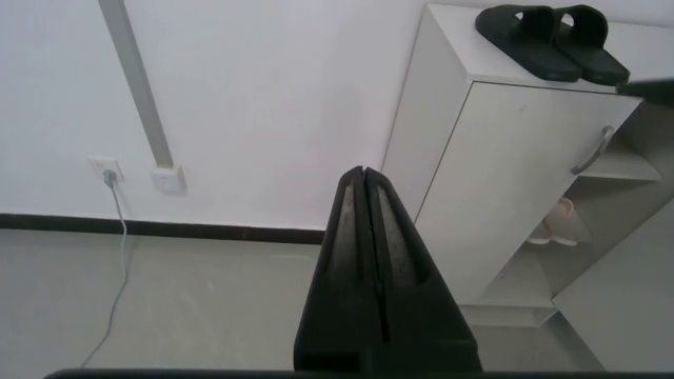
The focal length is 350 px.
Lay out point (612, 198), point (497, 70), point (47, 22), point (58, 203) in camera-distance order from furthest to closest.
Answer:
point (58, 203)
point (612, 198)
point (47, 22)
point (497, 70)

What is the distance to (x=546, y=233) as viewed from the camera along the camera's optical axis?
2.434 feet

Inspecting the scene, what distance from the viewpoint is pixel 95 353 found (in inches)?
31.19

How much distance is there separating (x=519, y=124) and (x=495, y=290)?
0.568 metres

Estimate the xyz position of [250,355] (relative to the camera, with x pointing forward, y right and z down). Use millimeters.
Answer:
(826, -208, 389)

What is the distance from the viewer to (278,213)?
950 millimetres

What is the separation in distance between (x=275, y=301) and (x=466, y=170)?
0.635 metres

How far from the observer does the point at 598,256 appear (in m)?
0.742

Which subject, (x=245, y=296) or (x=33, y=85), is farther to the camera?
(x=245, y=296)

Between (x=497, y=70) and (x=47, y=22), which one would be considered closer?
(x=497, y=70)

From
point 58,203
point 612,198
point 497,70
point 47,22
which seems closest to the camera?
point 497,70

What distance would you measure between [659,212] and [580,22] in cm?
40.0

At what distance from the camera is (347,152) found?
804 millimetres

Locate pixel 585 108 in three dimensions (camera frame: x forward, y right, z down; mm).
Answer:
(434, 318, -109)

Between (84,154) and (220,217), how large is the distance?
1.139 ft

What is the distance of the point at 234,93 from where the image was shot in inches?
27.19

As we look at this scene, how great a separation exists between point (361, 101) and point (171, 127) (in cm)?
41.5

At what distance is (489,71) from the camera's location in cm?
39.6

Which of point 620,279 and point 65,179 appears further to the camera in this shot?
point 65,179

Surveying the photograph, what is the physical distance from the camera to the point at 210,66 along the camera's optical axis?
0.652 metres

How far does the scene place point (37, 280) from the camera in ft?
2.887

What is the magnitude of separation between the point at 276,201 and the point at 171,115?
1.078 feet

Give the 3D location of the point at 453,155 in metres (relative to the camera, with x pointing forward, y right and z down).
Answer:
(0.471, 0.161, -0.054)
